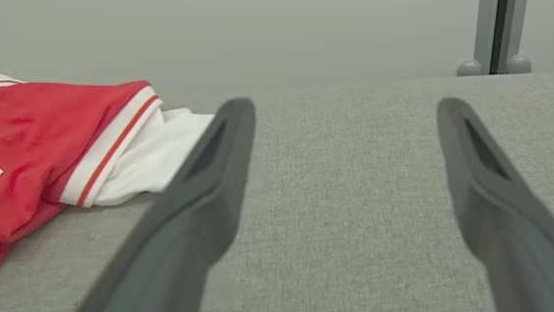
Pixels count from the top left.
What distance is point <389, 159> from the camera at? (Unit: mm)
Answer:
322
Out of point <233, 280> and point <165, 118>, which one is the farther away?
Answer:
point <165, 118>
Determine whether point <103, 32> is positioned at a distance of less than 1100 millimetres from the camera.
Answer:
yes
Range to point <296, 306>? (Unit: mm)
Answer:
240
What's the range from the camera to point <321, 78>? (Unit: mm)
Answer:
744
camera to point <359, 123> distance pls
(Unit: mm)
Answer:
367
